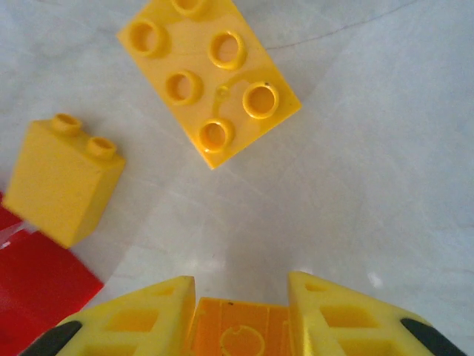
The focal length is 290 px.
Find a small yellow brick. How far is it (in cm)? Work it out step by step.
Position in the image: (63, 178)
Opposite edges: (37, 228), (84, 132)
Span in the image = sqrt((84 - 37)^2 + (228 - 132)^2) = 107 px
True span: about 4.1 cm
Distance = focal length * true span / span in the image = 290 * 4.1 / 107 = 11.1 cm
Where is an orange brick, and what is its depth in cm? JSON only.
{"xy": [241, 330], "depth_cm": 9.1}
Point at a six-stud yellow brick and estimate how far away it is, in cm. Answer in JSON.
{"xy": [211, 74], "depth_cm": 7.9}
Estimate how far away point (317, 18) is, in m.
0.088
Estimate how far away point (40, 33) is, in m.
0.107
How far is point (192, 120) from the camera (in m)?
0.083
